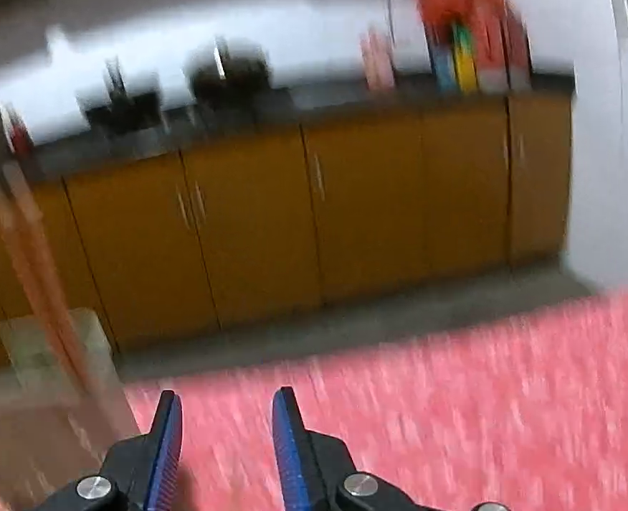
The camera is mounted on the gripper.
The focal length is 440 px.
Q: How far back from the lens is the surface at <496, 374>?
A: 16.0 in
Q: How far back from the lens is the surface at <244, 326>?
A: 61.7 in
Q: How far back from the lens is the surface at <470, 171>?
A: 60.5 in
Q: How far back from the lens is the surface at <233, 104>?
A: 58.9 in
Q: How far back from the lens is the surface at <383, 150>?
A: 56.4 in
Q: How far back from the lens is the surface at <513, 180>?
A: 63.0 in
